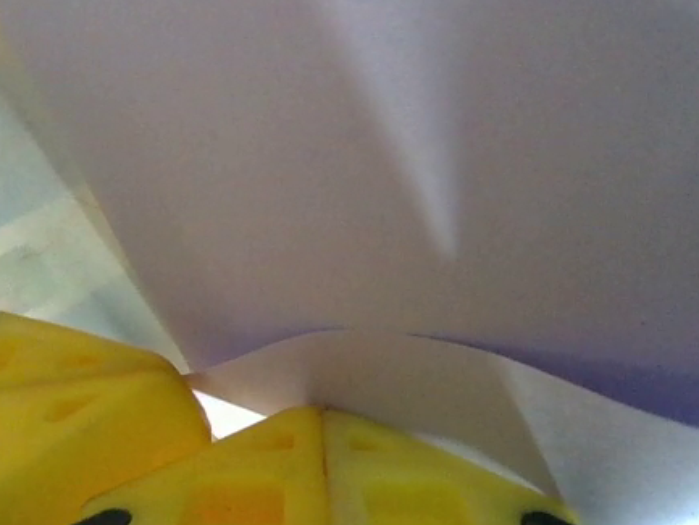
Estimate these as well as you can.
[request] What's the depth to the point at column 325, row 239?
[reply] 2.9 inches
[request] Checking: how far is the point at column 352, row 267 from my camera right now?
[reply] 2.9 inches
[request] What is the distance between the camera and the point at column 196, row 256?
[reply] 3.7 inches
